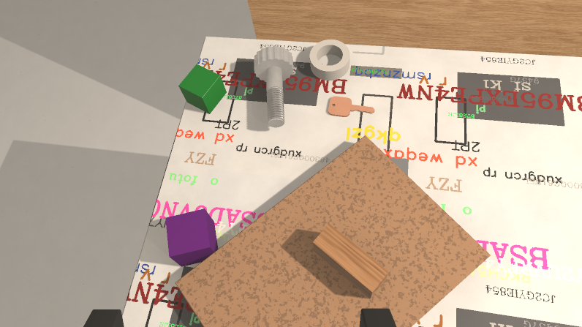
The left/right gap between the gripper fingers and the block seen at (350, 260) measures 8.1 centimeters right.
Compared with the fingertips, the box seen at (306, 285) sits off to the side by 4.3 centimeters right.
To bring the tool in line with the bolt, nudge it right.
In the left-right direction, the block seen at (202, 88) is displaced from the claw by 7.2 centimeters left.
The Euclidean distance from the gripper fingertips to pixel (240, 197) is 37.4 centimeters.
To center on the cube seen at (191, 237), the arm must translate left.
